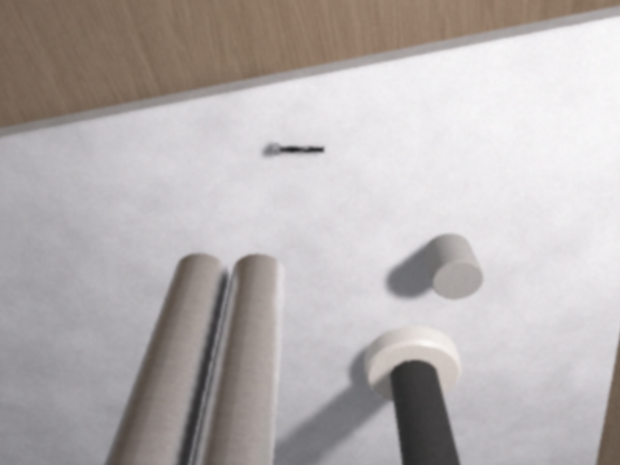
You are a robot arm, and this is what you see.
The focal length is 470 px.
How far does the spot at pixel column 478, row 2 lie from the point of view of this shot?
1091mm
How much distance separates the camera from the spot at pixel column 592, row 22?
296mm
How far from the camera would you say the cylinder seen at column 453, row 267 is?
362mm
Which is closer: the bolt seen at column 293, row 149, the spot at pixel column 290, row 357?
the bolt seen at column 293, row 149
How far from the camera would you say the spot at pixel column 78, row 230 is?
397mm
Estimate the distance from the camera to the spot at pixel column 430, row 191.
368mm
dist the spot at pixel column 430, row 191 to the bolt seen at column 293, row 149?
112mm
Looking at this photo, what's the depth of the spot at pixel column 378, row 197?
372mm
